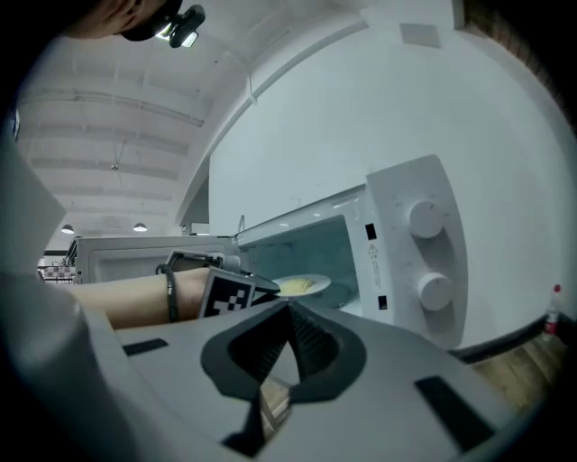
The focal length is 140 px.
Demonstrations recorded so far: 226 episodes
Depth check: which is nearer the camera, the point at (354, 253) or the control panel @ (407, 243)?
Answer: The control panel @ (407, 243).
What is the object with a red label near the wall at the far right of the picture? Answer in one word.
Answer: Bottle
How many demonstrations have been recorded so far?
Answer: 226 episodes
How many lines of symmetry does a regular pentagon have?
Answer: A regular pentagon has five lines of symmetry.
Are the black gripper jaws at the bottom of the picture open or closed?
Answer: The tips of the jaws are together, so the gripper looks closed.
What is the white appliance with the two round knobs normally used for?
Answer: Heating food
